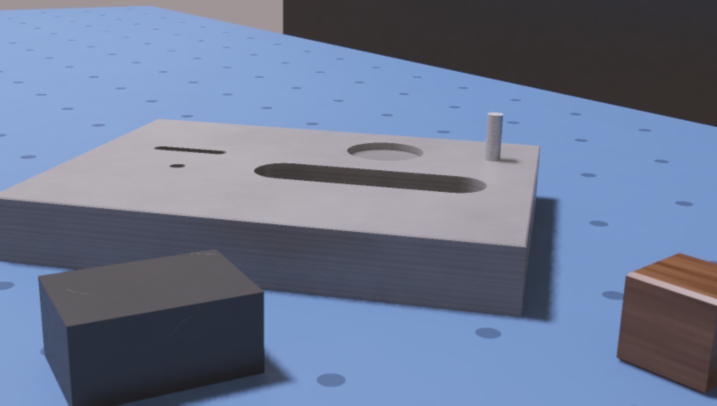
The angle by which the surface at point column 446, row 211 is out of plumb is 90°.
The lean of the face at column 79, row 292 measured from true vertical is 90°.
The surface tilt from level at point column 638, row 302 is 90°.
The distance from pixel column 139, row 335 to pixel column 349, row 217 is 0.090 m.
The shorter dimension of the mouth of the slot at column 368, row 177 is 0.023 m.
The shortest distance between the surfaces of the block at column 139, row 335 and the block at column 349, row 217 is 0.027 m.
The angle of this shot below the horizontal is 17°.
